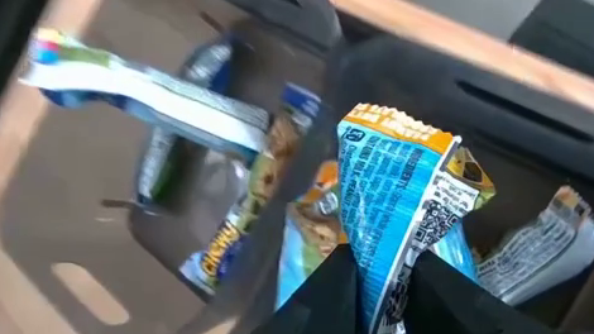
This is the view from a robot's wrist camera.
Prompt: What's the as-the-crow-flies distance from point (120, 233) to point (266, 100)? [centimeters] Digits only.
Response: 15.1

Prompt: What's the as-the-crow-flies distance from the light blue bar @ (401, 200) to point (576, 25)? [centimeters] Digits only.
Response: 57.9

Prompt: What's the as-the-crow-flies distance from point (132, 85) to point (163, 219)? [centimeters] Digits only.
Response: 10.8

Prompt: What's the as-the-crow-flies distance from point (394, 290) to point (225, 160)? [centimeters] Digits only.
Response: 20.6

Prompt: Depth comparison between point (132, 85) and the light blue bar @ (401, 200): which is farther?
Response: point (132, 85)

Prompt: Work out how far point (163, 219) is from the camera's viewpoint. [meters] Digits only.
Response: 0.295

